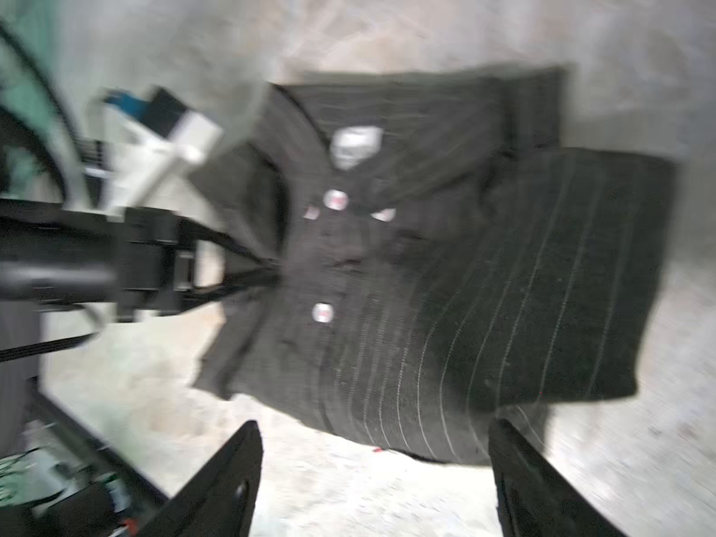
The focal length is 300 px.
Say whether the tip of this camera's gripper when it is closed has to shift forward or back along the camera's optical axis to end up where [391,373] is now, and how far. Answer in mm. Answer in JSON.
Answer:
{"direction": "forward", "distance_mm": 76}

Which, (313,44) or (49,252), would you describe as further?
(313,44)

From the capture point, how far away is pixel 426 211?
193mm

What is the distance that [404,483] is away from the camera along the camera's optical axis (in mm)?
226

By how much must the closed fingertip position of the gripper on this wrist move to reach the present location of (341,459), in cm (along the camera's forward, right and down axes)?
(15.7, -1.6, 9.9)

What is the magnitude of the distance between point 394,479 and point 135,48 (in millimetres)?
519

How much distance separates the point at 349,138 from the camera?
216mm

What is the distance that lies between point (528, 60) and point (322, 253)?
0.175 m

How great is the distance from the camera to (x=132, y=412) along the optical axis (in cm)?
40.3

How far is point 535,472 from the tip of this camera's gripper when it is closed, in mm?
47

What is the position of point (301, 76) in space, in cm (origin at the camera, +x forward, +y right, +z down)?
(25.8, -4.7, -15.4)

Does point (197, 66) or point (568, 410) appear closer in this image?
point (568, 410)

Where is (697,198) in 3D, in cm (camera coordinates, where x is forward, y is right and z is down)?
(14.4, 17.2, -3.3)

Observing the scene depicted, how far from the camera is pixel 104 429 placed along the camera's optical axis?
440 mm

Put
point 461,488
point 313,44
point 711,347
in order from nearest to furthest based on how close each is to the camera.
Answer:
1. point 711,347
2. point 461,488
3. point 313,44

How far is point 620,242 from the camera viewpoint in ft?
0.471

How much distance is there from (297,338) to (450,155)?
6.20 inches

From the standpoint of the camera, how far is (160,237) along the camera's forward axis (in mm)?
196

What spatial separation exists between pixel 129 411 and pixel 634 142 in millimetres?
562

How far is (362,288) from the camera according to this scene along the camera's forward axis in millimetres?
202

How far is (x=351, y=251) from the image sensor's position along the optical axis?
21.3cm

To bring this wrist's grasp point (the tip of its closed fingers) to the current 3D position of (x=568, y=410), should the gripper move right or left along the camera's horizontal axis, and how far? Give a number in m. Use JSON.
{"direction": "right", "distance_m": 0.122}

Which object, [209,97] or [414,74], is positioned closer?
[414,74]

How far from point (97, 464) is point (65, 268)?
0.378 m

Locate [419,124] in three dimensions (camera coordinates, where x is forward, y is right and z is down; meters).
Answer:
(0.189, 0.040, -0.086)

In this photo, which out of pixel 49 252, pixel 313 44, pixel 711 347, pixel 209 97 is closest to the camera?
pixel 711 347

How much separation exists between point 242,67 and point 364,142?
17.2 cm
